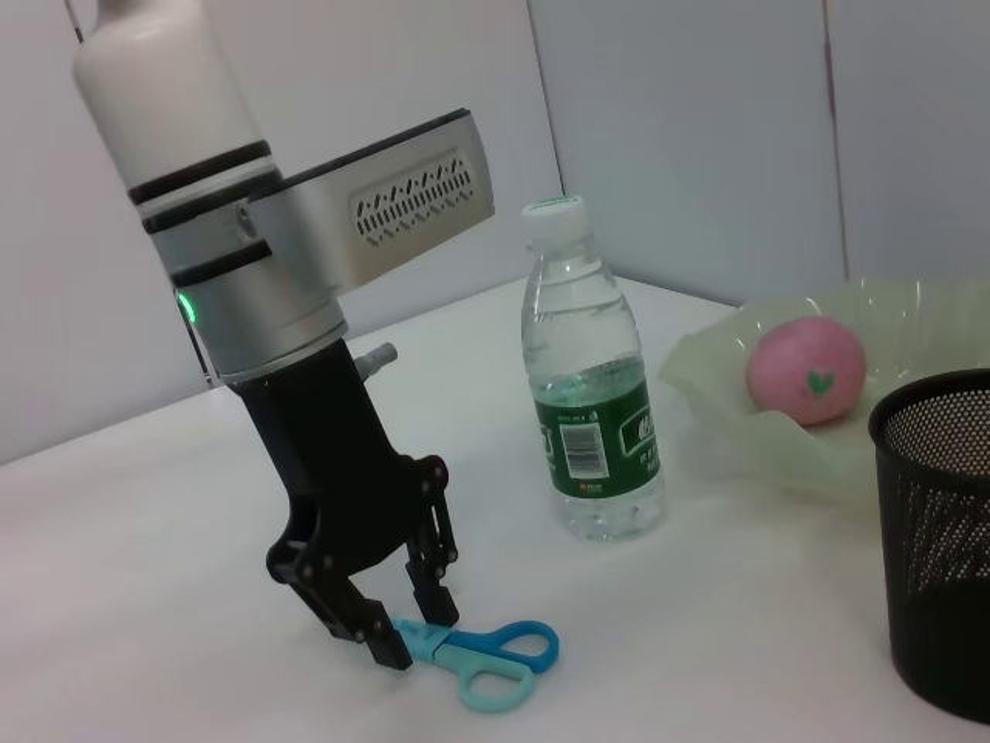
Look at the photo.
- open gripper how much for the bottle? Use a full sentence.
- The real-world width of the bottle is close to 5.8 cm.
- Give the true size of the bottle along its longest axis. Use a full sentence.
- Tip to tip, the bottle measures about 17.9 cm.
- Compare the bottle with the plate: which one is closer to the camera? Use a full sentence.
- Between the bottle and the plate, the one closer to the camera is the bottle.
